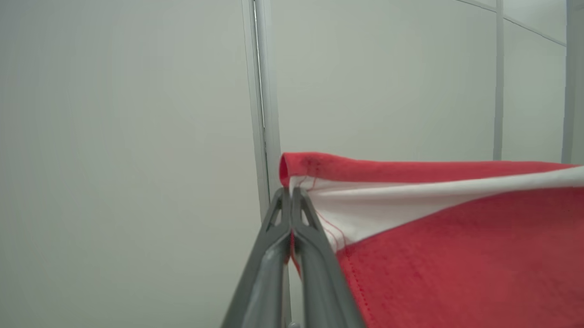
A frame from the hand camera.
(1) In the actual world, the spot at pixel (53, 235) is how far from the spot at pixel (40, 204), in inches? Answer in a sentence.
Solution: The distance separating the spot at pixel (53, 235) and the spot at pixel (40, 204) is roughly 2.7 inches.
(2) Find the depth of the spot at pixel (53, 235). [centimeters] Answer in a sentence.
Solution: The camera is separated from the spot at pixel (53, 235) by 45.4 centimeters.
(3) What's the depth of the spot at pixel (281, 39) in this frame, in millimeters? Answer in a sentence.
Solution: The spot at pixel (281, 39) lies at roughly 620 millimeters from the camera.
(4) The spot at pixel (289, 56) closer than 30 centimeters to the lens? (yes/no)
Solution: no
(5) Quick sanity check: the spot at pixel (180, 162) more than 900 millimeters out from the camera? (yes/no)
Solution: no
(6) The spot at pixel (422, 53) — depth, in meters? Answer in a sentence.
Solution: The distance between the lens and the spot at pixel (422, 53) is 0.809 meters.
